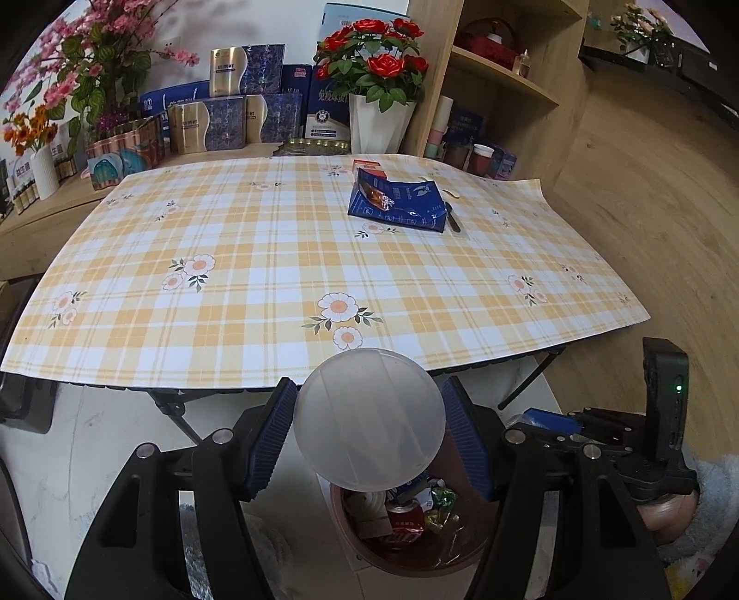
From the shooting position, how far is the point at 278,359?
22.7cm

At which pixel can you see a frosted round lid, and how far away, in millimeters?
(370, 420), 117 millimeters

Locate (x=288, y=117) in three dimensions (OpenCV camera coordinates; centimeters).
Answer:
(-23.5, -56.5, 68.7)

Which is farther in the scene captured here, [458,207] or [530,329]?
[458,207]

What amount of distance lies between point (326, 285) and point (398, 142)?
57.1cm

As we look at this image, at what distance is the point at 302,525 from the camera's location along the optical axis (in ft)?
1.573

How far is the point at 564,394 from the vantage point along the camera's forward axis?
2.556 ft

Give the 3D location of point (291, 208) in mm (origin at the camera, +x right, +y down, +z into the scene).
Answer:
(-114, -148, 400)

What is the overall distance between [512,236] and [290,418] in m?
0.519

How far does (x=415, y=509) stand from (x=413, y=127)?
87.4cm

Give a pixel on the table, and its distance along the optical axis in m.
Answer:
[277, 259], 0.315 m

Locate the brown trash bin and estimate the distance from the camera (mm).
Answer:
[365, 549], 235 mm

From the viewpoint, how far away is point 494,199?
604mm

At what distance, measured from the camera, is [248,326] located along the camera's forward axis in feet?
0.800

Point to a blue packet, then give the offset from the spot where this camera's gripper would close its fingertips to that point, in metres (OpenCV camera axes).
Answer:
[397, 201], offset (0.050, -0.208, 0.314)

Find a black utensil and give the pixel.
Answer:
(452, 219)

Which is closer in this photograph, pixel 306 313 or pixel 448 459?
pixel 306 313

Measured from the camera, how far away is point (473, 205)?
0.549 metres

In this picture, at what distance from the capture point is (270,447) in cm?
8.3

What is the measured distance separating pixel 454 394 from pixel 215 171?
0.592 metres

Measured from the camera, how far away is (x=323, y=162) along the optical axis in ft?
1.862

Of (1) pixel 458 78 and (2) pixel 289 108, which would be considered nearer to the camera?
(2) pixel 289 108
